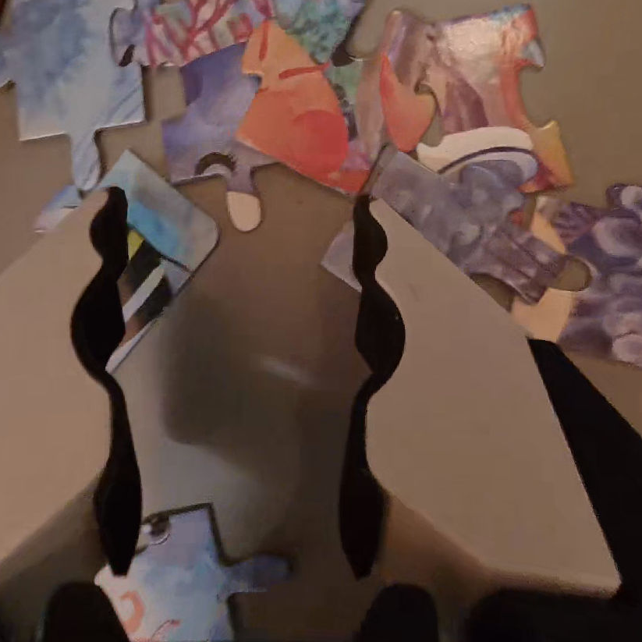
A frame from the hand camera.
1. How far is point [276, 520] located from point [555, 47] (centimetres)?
~13 centimetres.
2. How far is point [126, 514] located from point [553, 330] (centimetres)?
~11 centimetres.
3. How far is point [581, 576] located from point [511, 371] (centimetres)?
~3 centimetres.
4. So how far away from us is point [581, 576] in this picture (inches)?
~3 inches.
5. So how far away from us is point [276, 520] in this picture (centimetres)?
~15 centimetres.
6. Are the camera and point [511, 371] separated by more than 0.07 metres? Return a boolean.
True
